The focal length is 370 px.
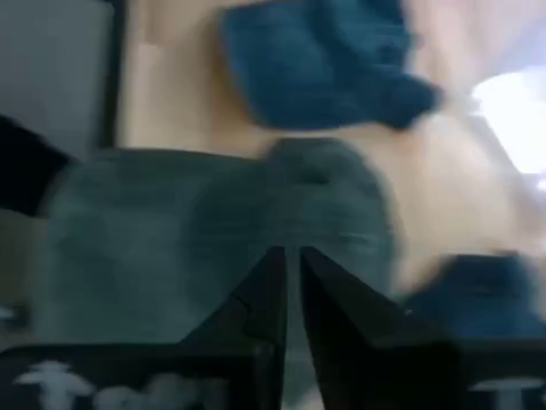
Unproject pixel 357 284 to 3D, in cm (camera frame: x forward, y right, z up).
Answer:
(8.0, 1.8, -1.7)

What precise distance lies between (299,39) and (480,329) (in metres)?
0.273

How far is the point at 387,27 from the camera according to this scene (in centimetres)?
32.6

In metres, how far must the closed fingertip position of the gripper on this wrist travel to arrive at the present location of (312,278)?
0.021

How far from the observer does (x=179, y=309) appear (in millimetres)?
196

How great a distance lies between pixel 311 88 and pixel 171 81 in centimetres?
12.0

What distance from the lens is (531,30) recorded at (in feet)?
1.507

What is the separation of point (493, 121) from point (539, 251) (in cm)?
14.1

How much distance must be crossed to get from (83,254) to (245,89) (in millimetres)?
173

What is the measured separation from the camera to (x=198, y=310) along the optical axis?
19.4 cm

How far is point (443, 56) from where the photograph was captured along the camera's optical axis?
40.8 cm

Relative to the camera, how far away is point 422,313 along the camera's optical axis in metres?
0.302

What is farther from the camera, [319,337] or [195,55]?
[195,55]

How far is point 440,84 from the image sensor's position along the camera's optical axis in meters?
0.395

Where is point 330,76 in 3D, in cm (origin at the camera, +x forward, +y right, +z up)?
(31.6, 4.9, 11.0)

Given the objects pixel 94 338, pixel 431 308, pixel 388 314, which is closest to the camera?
pixel 388 314

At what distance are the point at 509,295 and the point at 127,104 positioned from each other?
35.3 cm

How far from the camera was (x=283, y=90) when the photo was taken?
302mm

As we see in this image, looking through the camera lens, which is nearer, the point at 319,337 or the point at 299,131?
the point at 319,337

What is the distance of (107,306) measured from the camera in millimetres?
196

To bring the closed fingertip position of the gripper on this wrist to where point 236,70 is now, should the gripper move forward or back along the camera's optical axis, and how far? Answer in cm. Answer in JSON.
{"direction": "forward", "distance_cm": 18.1}

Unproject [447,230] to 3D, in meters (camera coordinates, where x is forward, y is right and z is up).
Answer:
(0.340, 0.159, -0.023)

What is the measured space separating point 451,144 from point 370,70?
122 millimetres

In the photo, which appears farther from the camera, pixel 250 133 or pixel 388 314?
pixel 250 133

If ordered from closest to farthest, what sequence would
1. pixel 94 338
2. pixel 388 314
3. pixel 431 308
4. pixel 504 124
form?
pixel 388 314, pixel 94 338, pixel 431 308, pixel 504 124

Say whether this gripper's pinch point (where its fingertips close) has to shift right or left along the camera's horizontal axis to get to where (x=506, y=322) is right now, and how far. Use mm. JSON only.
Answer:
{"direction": "right", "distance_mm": 179}

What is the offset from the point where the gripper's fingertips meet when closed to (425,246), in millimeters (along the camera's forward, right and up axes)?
(220, 127, -19)
